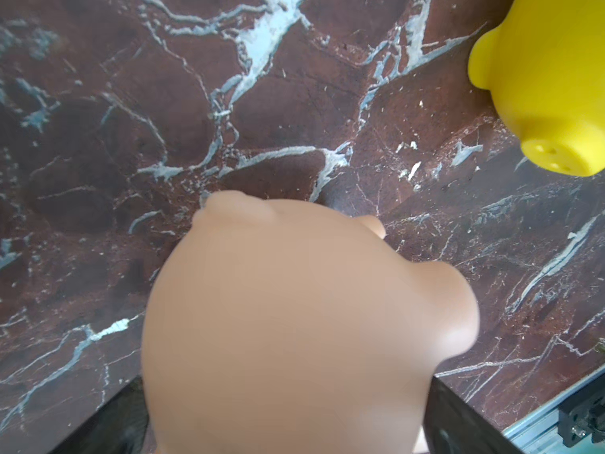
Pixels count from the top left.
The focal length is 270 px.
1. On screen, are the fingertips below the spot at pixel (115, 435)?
Nope.
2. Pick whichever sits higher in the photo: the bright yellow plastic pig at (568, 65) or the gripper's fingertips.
The bright yellow plastic pig at (568, 65).
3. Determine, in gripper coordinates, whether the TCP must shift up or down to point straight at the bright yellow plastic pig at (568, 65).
Up.
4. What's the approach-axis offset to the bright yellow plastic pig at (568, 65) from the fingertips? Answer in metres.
Approx. 0.063 metres.
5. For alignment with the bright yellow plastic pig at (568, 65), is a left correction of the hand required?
Nope.
